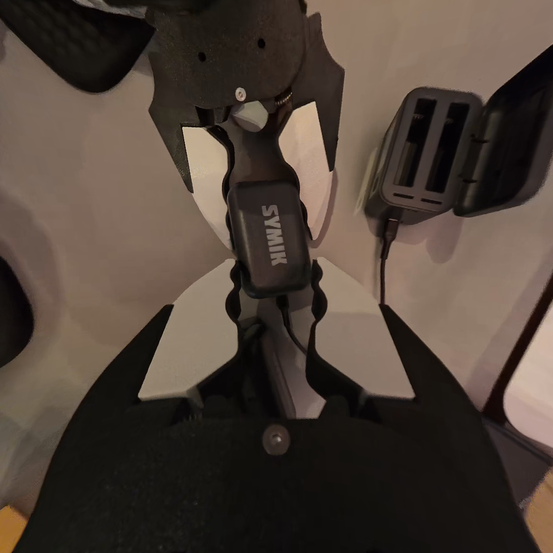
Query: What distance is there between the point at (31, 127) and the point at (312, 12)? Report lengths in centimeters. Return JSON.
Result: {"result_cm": 30.6}
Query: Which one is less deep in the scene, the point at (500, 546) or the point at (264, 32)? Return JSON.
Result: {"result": "point at (500, 546)"}
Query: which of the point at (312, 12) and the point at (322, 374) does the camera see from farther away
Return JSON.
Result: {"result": "point at (312, 12)"}
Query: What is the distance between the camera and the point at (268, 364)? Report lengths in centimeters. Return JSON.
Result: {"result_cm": 13.4}
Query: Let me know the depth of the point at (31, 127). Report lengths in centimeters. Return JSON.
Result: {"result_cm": 24.9}
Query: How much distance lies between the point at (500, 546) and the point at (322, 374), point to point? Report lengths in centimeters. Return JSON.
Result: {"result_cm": 4.2}
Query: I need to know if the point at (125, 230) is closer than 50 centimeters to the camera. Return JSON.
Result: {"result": true}
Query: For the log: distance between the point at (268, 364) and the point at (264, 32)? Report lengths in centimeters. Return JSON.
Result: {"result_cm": 16.8}
